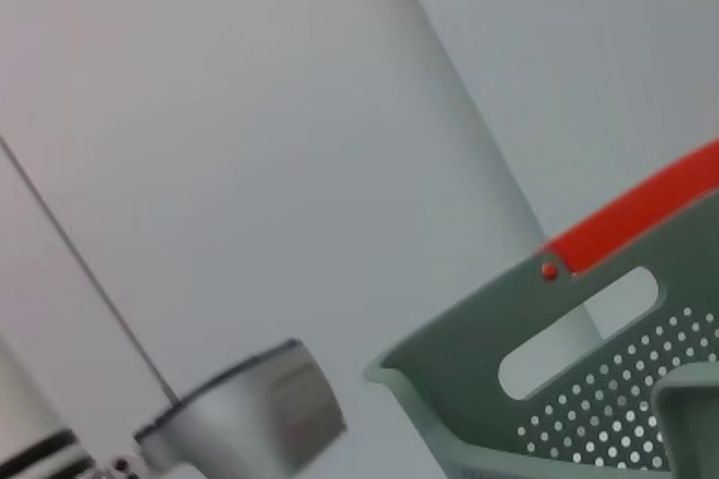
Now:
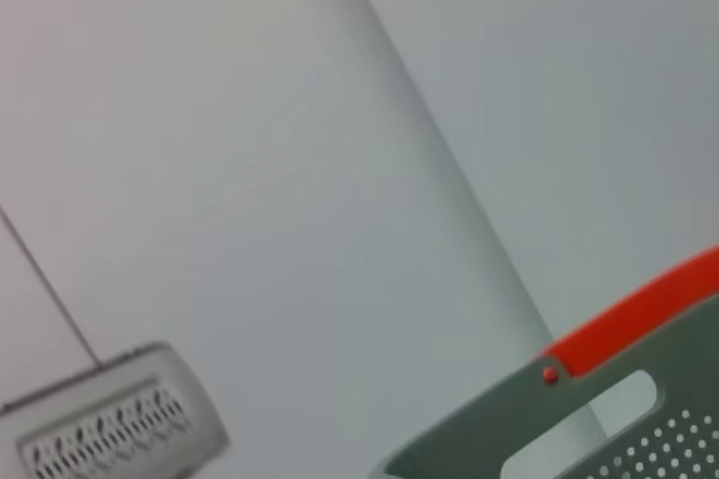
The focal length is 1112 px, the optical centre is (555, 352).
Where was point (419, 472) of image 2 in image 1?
[416, 366]
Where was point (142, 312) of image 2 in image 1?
[129, 215]
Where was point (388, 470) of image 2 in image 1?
[384, 364]
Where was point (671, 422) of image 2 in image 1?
[673, 320]
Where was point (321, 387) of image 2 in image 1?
[314, 293]
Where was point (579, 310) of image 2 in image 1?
[577, 212]
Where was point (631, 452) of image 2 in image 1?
[632, 350]
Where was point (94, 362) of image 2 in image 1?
[81, 266]
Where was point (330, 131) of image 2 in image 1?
[318, 26]
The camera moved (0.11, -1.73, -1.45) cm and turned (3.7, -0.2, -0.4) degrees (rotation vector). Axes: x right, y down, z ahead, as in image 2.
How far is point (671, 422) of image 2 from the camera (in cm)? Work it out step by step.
In image 1: (673, 320)
Lens distortion: small
With the camera's turn undone = (673, 320) rotated by (-3.7, 0.2, 0.4) degrees = (677, 393)
Parallax in y = 393 - 422 = -29 px
Pixels from centre = 393 - 352 = 41 px
Depth = (focal length · move down - pixels from centre · move ahead) / parallax = (1112 · (-1.73) - 41 · (-1.45)) / (-29) = (-1923.76 - (-59.45)) / (-29) = -1864.31 / (-29) = 64.3 cm
